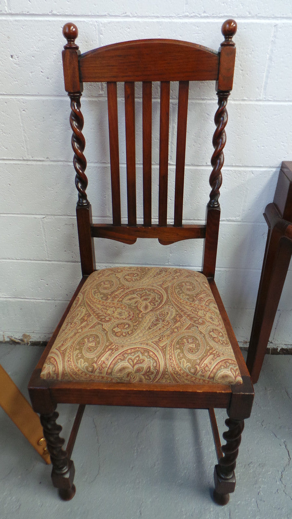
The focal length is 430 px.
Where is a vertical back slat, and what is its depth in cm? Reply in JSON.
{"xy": [180, 149], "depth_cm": 108.0}
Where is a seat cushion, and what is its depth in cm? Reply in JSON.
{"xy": [143, 331], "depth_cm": 95.8}
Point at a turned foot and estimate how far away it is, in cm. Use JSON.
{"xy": [58, 457], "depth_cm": 102.6}
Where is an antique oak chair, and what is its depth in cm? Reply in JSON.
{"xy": [145, 303], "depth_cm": 103.6}
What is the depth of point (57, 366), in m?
0.913
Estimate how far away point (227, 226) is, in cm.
132.7
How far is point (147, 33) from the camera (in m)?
1.081
